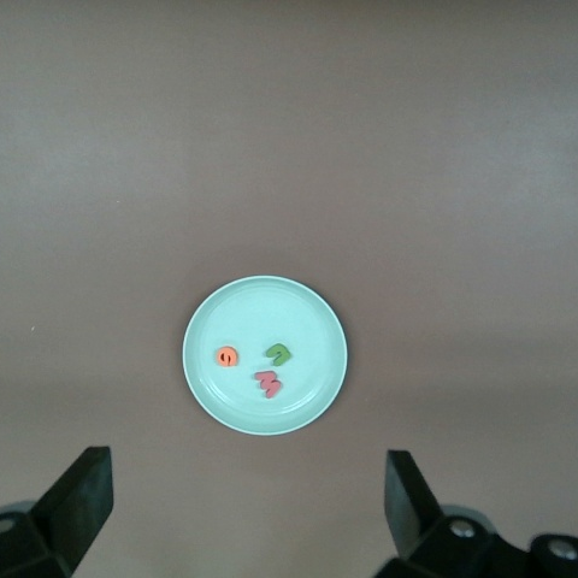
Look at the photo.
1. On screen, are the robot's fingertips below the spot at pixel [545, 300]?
Yes.
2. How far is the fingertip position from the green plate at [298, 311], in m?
0.410m.
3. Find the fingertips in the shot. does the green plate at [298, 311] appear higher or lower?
Higher.
